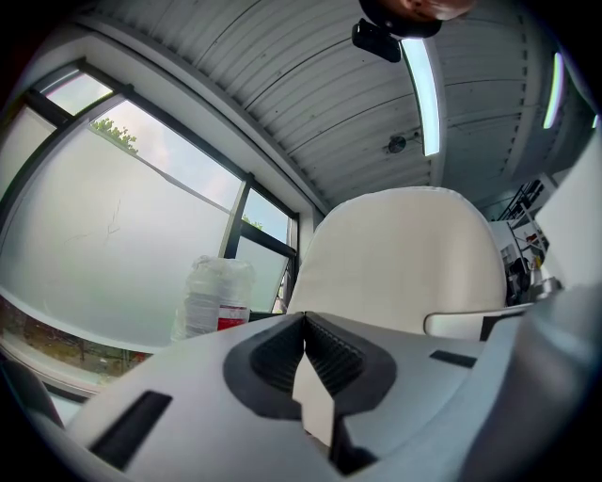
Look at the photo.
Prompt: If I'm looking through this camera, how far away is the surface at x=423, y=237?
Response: The surface at x=423, y=237 sits about 0.14 meters away.

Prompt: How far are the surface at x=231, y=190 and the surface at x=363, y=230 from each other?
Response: approx 1.53 meters

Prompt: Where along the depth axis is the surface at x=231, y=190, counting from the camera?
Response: 1.36 meters, roughly.

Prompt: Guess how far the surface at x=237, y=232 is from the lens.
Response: Somewhere near 1.20 meters.

